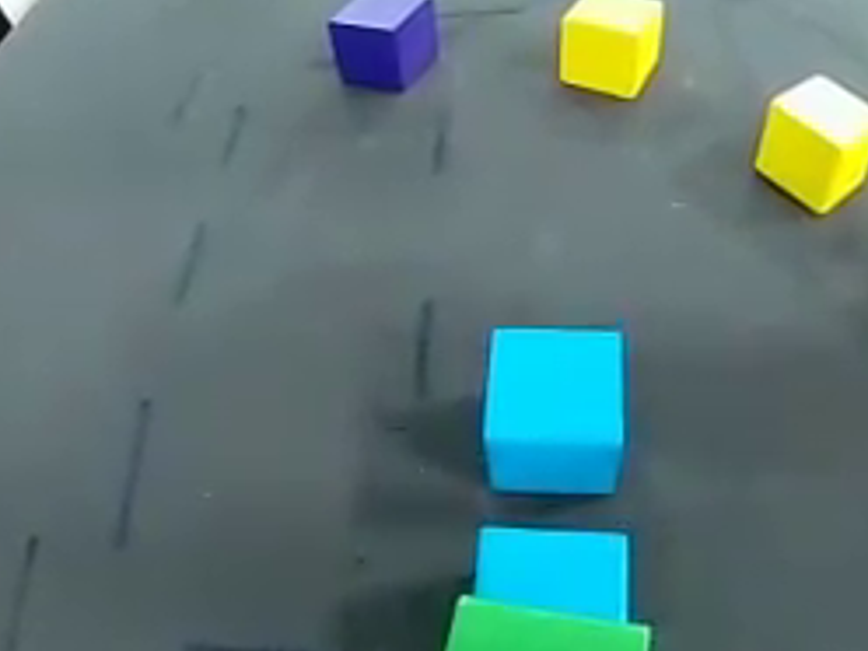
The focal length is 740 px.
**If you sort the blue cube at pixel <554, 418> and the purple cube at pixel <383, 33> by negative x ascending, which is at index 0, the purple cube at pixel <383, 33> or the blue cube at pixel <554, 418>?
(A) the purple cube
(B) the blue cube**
B

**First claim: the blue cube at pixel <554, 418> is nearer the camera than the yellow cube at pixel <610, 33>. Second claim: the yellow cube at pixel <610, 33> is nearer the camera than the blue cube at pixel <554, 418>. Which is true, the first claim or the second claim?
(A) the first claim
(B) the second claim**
A

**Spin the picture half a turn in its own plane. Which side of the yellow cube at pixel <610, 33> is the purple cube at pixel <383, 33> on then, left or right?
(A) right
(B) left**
A

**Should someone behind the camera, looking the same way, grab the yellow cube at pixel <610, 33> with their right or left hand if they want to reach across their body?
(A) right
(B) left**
B

